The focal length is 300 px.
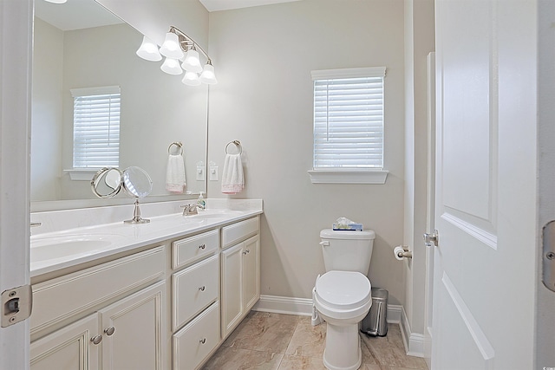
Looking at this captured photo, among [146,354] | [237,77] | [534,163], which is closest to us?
[534,163]

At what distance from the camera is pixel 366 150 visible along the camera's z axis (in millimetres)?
2383

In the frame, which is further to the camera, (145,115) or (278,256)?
(278,256)

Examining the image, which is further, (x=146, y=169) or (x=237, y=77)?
(x=237, y=77)

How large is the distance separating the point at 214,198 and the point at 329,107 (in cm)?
125

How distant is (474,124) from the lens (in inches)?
24.6

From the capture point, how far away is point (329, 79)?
2434 mm

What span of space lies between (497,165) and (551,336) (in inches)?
10.4

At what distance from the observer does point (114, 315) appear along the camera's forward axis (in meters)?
1.08

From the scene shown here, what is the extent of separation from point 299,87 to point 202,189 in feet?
3.91

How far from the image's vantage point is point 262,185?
8.40ft

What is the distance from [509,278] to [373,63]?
2.23 m

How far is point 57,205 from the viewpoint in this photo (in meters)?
1.45

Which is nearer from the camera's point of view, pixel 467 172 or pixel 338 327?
pixel 467 172

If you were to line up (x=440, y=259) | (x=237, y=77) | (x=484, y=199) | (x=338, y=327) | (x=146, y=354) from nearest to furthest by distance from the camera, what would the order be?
(x=484, y=199) < (x=440, y=259) < (x=146, y=354) < (x=338, y=327) < (x=237, y=77)

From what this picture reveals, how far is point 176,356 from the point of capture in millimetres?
1411

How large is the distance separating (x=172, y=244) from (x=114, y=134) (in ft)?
2.78

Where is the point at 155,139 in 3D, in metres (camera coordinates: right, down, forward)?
(-0.85, -0.31, 2.11)

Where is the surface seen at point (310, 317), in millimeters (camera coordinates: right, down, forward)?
(269, 1068, 2439)

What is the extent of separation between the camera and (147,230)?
1489 mm

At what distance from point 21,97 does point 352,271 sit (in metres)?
2.09

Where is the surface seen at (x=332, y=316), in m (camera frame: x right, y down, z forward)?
(0.29, 0.71, 1.62)

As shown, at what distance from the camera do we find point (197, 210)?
7.79ft
